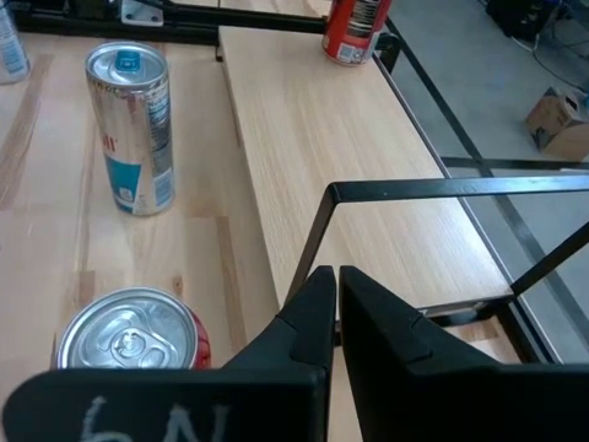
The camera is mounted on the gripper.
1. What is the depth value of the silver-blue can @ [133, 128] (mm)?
About 279 millimetres
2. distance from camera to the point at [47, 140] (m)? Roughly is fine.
About 0.39 metres
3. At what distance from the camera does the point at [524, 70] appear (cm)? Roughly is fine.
About 266 centimetres
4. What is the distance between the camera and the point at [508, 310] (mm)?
About 343 millimetres
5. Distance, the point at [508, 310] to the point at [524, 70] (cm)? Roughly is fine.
About 293 centimetres
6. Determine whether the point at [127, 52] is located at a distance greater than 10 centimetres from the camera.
Yes
